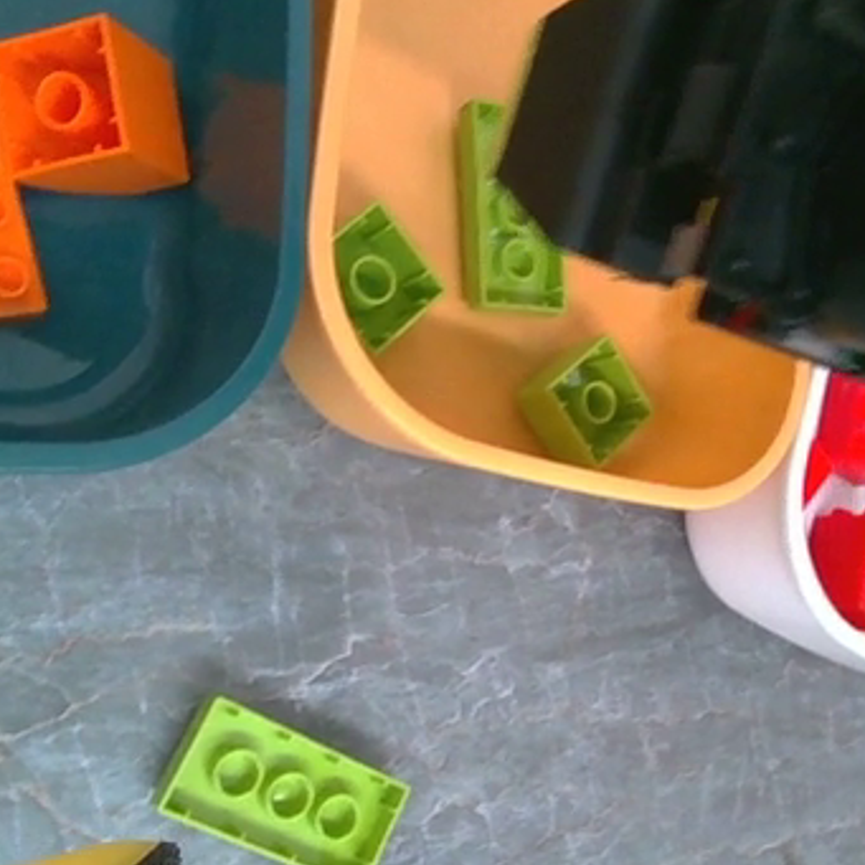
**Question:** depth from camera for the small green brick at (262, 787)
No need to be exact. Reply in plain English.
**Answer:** It's 0.27 m away.

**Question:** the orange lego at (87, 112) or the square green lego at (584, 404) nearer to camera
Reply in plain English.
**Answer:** The orange lego sits closer.

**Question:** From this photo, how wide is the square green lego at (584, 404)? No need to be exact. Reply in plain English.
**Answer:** Maybe 0.04 m.

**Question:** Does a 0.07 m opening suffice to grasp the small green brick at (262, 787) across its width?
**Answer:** Yes

